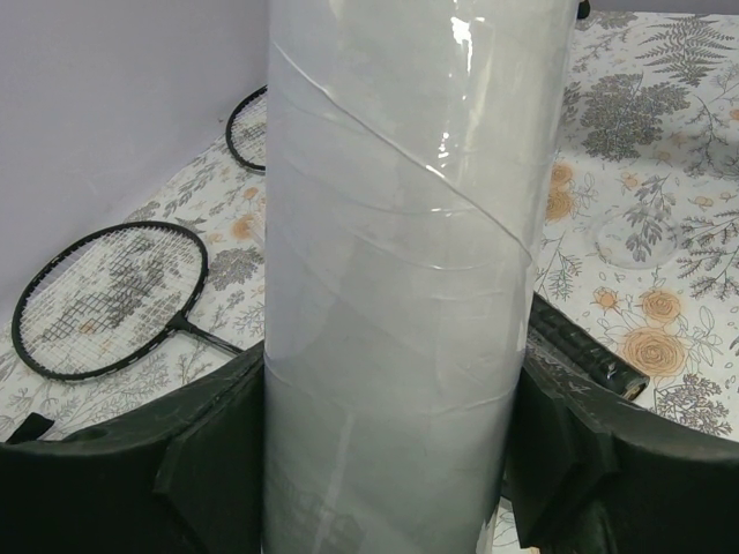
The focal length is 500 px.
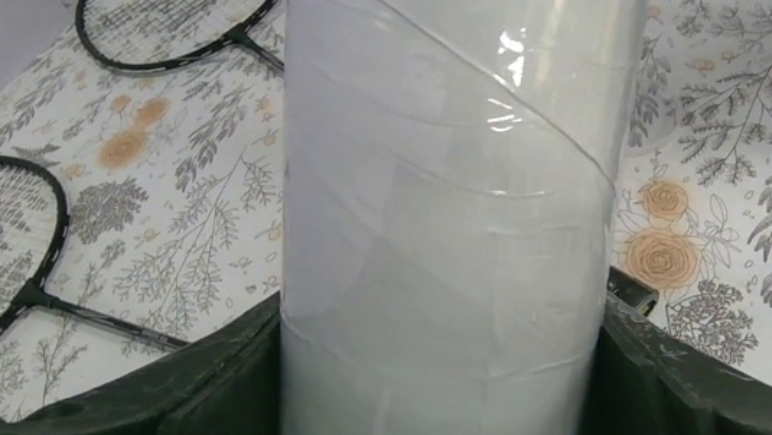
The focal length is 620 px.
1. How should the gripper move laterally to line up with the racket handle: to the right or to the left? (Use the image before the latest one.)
left
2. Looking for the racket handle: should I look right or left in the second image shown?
left
